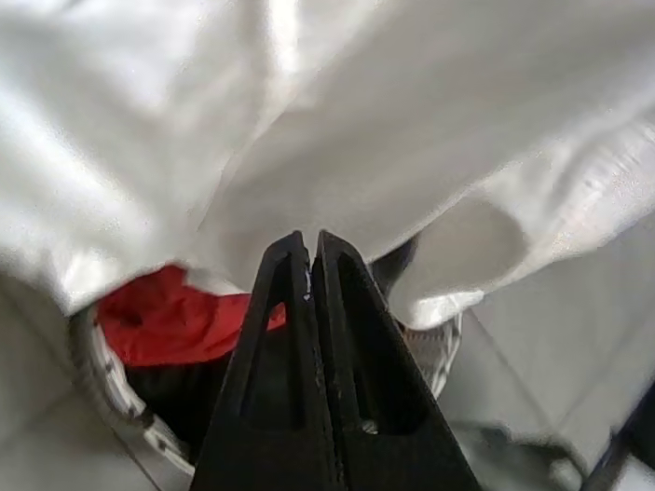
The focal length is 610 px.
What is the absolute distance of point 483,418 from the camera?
105.0cm

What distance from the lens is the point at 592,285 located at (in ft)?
4.125

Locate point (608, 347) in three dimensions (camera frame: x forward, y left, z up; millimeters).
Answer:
(1234, -542, -200)

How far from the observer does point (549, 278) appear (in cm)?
121.3

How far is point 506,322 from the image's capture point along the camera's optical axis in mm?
1127

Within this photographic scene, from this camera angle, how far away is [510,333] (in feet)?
3.692

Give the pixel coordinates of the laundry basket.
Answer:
(114,389)

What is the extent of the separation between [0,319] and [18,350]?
1.87 inches

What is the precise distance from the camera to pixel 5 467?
693 mm

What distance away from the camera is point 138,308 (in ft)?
1.570

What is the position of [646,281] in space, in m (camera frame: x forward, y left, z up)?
(1.332, -0.655, -0.078)

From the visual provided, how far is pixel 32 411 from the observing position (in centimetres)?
72.6
